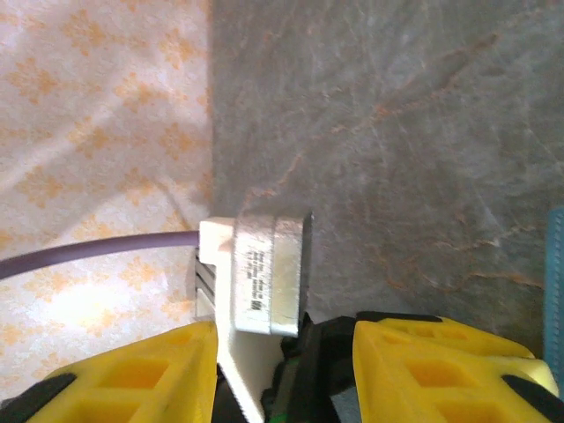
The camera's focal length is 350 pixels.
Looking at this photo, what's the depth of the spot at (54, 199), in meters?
That's 0.483m.

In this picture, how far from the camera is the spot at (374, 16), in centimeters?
20.5cm or so.

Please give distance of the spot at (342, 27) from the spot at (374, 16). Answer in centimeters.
About 3.1cm, straight-line.

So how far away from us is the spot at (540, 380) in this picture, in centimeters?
11.6cm.

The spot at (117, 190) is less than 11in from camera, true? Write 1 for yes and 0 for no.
0

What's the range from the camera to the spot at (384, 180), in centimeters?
20.5cm or so.

